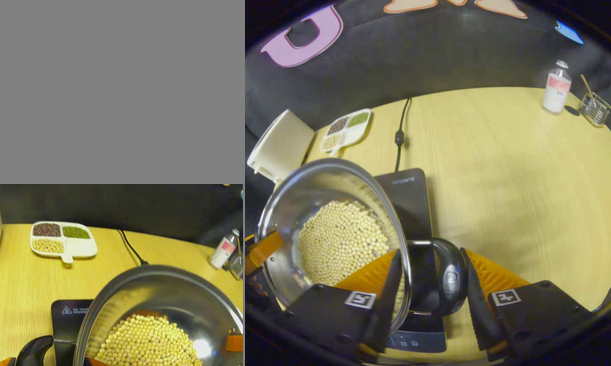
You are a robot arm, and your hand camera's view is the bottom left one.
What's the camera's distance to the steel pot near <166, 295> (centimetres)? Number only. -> 23.7
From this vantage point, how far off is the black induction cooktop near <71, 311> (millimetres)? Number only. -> 213
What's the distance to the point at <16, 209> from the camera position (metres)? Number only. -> 0.365
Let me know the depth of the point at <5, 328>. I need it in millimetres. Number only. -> 188
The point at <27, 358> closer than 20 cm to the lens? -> yep
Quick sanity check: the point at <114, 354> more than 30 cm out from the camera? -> nope
